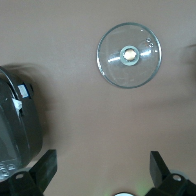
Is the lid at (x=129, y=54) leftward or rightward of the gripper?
Right.

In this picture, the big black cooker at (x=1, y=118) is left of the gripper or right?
Left.

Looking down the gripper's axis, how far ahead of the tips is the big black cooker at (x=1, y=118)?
About 30.0 centimeters.

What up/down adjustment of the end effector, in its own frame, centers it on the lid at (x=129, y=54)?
18.3 centimeters up.

